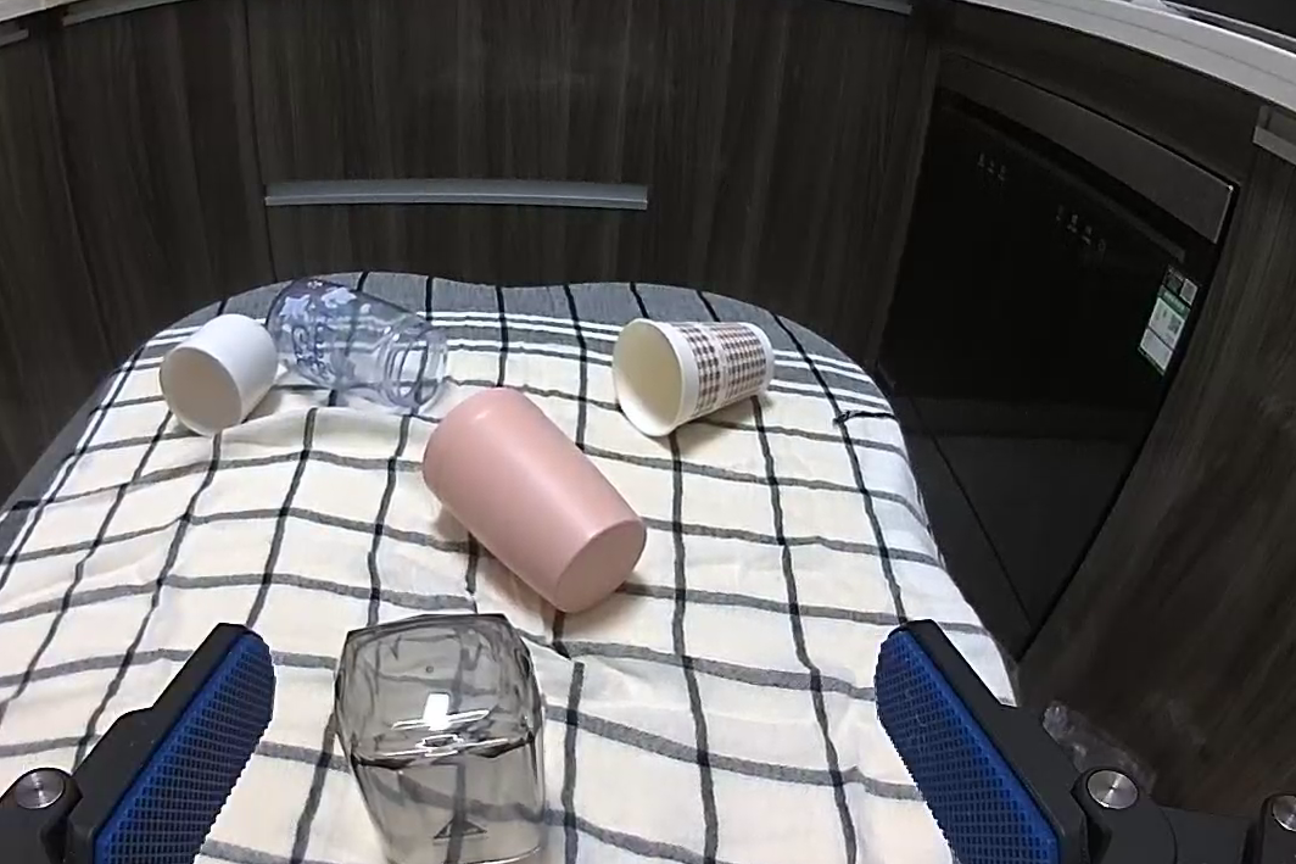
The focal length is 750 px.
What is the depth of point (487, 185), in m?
1.067
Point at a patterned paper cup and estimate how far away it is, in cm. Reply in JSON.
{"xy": [674, 374], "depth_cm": 45.4}
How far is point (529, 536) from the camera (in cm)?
34.7
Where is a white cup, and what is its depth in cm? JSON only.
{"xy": [221, 368], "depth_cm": 43.3}
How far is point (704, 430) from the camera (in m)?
0.492
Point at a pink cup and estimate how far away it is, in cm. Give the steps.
Pixel: (498, 462)
Endpoints: (448, 414), (617, 584)
Apparent span = √((617 − 448)² + (584 − 414)²) = 240 px
Actual span ≈ 12.0 cm
Depth = focal length × actual span ÷ apparent span = 750 × 12.0 ÷ 240 = 37.5 cm
